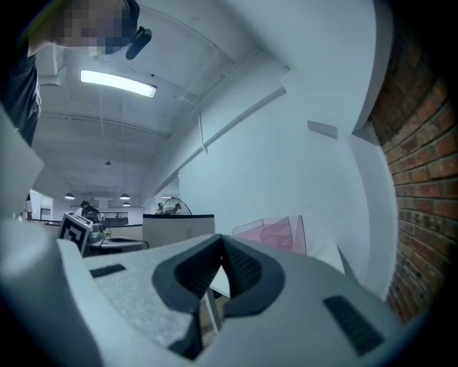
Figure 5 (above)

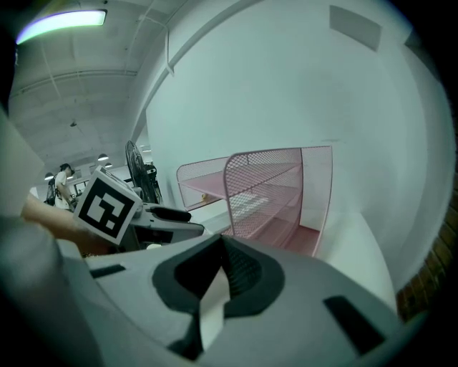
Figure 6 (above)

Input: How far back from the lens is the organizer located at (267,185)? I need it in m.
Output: 0.165
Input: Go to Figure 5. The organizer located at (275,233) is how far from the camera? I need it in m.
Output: 0.513
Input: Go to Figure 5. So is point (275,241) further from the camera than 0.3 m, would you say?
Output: yes
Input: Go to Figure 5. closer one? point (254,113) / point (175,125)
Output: point (254,113)
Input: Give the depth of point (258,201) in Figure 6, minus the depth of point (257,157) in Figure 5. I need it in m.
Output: -0.831
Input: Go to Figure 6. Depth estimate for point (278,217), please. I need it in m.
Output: 0.208
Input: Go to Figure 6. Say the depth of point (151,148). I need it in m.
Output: 1.469
